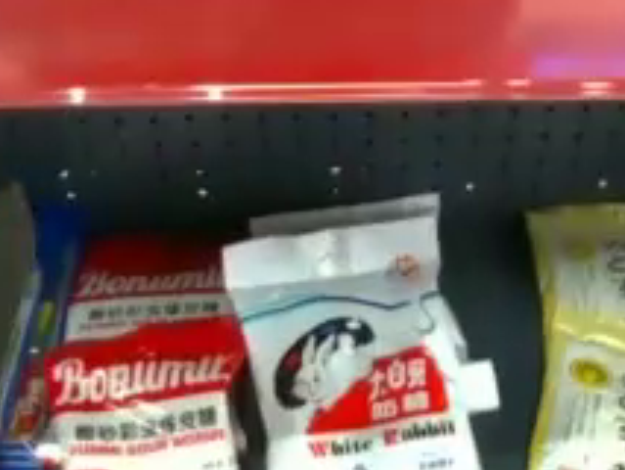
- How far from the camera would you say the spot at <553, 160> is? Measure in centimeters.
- 68.2 centimeters.
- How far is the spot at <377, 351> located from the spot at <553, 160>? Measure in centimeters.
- 20.2 centimeters.
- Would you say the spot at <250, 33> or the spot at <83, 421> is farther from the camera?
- The spot at <83, 421>.
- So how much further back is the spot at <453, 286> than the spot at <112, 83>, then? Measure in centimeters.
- 44.9 centimeters.
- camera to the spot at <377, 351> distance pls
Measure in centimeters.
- 59.0 centimeters.
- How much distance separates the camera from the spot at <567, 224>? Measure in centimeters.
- 69.7 centimeters.
